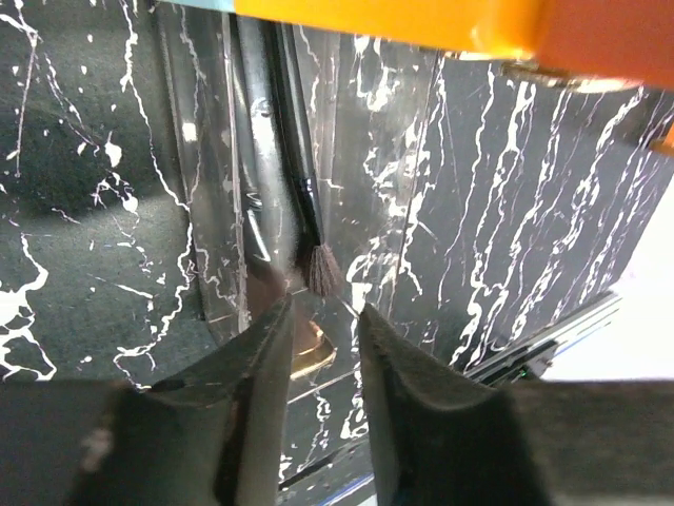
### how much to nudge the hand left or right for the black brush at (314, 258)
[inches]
Close to 0.3 in left.

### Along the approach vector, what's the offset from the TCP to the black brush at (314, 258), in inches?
2.4 in ahead.

